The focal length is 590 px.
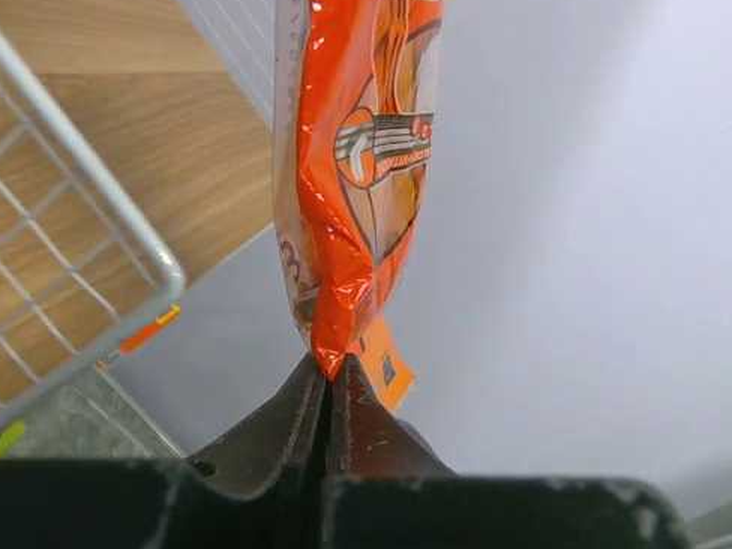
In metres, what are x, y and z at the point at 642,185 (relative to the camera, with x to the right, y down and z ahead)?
(0.282, -0.091, 0.603)

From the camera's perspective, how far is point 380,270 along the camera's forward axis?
13.6 cm

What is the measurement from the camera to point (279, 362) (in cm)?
72.1

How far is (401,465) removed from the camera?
0.077m

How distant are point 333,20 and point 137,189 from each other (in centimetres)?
15.3

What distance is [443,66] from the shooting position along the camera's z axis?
573mm

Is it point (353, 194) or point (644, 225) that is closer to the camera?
point (353, 194)

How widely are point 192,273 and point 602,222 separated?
499 millimetres

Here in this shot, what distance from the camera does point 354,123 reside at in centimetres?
12.7

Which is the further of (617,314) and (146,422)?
(146,422)

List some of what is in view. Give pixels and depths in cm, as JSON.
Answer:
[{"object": "narrow orange blister pack", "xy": [363, 126], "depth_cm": 12.9}]

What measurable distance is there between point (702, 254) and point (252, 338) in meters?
0.513

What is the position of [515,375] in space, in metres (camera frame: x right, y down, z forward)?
(0.178, 0.121, 0.701)

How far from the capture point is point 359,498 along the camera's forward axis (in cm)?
3.2

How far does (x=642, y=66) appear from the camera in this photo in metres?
0.559

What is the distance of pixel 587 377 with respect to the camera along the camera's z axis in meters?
0.696

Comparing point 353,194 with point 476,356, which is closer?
point 353,194

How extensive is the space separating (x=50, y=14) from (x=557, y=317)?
22.29 inches
